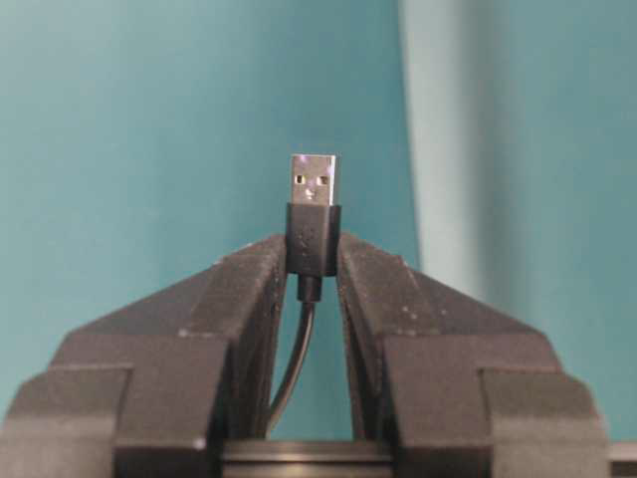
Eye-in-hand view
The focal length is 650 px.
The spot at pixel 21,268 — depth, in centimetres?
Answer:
roughly 30.9 centimetres
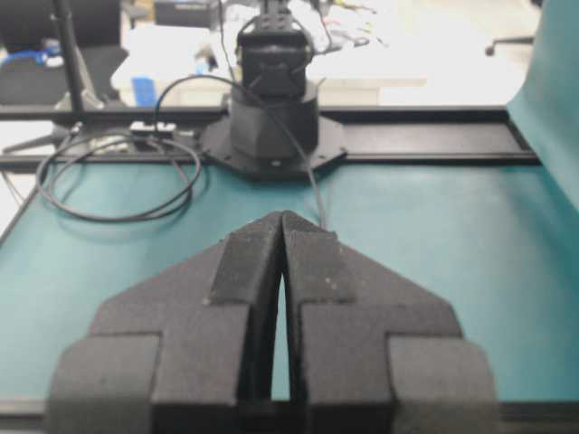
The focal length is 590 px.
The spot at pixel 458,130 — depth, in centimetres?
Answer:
roughly 99.6 centimetres
